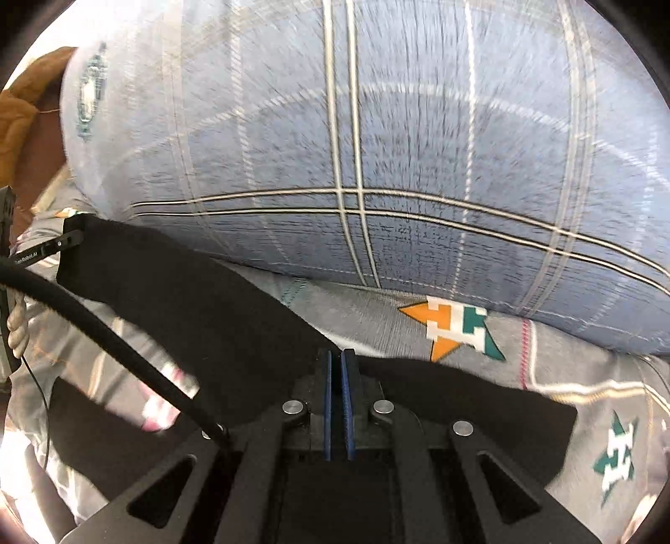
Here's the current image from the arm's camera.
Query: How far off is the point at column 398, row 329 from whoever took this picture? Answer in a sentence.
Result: From where the picture was taken, the point at column 398, row 329 is about 7.4 inches away.
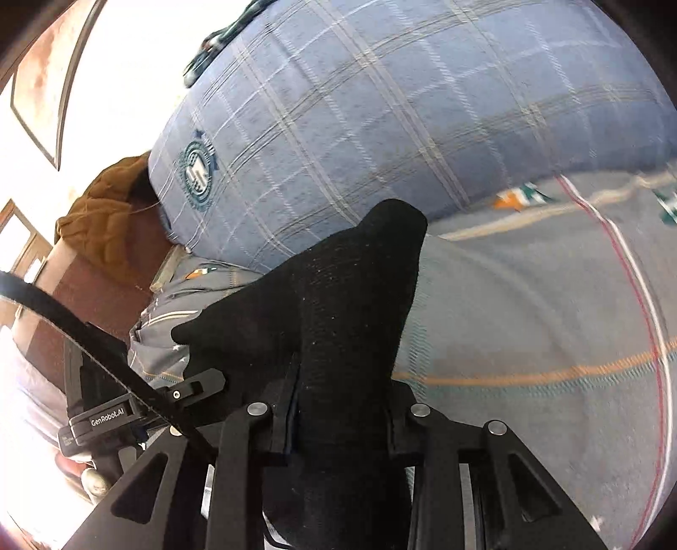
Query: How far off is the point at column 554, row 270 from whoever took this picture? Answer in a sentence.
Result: From where the picture was taken, the point at column 554, row 270 is about 7.1 inches away.
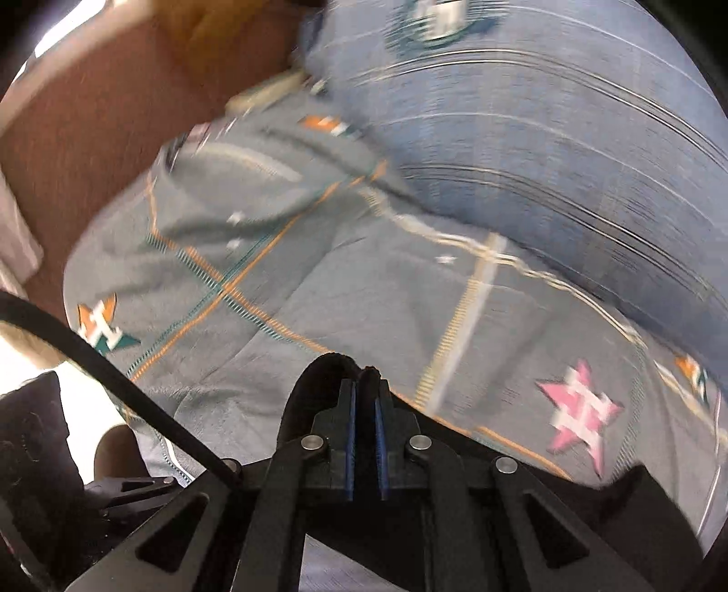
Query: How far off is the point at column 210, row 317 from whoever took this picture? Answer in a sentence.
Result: From where the picture was taken, the point at column 210, row 317 is about 10.6 inches away.
